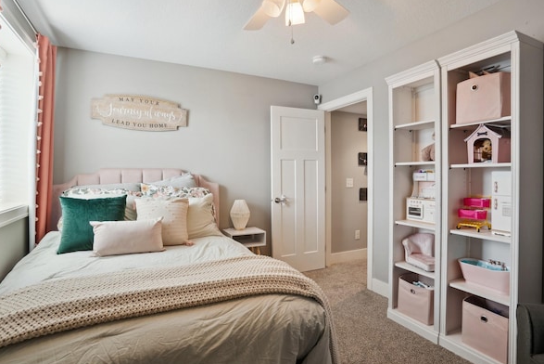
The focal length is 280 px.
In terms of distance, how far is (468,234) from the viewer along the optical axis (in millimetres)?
1955

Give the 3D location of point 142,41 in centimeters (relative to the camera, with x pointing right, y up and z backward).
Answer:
(-119, 129, -258)

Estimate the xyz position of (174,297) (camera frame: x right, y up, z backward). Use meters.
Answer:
(-0.39, -0.46, -1.10)

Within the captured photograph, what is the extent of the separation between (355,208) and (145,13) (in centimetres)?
350

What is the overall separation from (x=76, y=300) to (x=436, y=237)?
2.26 metres

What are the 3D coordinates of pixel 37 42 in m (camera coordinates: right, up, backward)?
(-1.92, 1.14, -2.27)

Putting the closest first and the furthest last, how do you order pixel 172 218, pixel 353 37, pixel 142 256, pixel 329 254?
pixel 142 256
pixel 172 218
pixel 353 37
pixel 329 254

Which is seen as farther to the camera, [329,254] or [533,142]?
[329,254]

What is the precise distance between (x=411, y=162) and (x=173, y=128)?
2381mm

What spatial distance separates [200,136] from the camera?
10.6ft

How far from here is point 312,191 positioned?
146 inches

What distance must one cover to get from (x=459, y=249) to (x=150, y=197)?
2.52 metres

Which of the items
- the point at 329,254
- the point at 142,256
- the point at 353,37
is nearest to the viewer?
the point at 142,256

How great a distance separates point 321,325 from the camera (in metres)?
1.22

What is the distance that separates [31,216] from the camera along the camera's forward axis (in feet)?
7.09

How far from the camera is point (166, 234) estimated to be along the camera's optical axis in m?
2.07

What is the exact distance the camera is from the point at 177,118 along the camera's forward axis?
3.09 meters

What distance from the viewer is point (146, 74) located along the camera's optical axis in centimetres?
298

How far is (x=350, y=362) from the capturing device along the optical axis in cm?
186

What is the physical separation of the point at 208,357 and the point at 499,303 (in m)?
1.90

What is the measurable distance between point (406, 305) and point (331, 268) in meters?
1.45

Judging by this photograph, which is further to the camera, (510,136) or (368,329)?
(368,329)

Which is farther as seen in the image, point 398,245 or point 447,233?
point 398,245
